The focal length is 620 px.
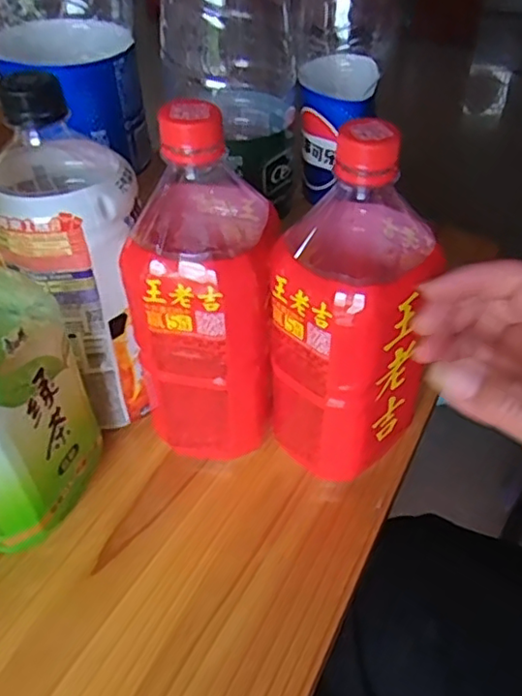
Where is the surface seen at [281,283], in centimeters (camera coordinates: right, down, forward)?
(1.1, -3.3, 32.0)

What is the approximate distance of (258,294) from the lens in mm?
331

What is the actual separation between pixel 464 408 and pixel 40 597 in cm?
26.2

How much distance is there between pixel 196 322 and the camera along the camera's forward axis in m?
0.330

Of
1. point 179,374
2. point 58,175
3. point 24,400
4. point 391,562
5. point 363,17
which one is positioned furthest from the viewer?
point 363,17

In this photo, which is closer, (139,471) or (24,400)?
(24,400)

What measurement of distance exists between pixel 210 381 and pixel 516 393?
185mm

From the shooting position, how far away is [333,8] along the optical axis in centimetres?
40.4

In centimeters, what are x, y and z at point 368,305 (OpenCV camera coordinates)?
(5.3, -2.1, 29.6)

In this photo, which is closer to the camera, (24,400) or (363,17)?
(24,400)

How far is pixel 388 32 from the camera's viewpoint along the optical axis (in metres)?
2.203

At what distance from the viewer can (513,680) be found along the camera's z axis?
39.2cm

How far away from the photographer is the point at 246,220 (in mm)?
388

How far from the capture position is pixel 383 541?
456 millimetres

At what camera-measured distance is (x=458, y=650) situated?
1.331 feet

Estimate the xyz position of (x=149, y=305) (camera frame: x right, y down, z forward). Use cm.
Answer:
(-5.7, -2.2, 32.9)

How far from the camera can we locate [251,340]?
347 mm

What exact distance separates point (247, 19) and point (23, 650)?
1.328 ft

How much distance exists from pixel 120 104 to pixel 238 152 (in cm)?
10.2

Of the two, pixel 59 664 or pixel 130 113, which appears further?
pixel 130 113

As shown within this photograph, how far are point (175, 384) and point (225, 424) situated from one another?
0.041 meters

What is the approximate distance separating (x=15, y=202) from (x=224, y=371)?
0.136 metres

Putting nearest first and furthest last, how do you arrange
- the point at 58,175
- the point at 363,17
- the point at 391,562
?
the point at 58,175 → the point at 391,562 → the point at 363,17
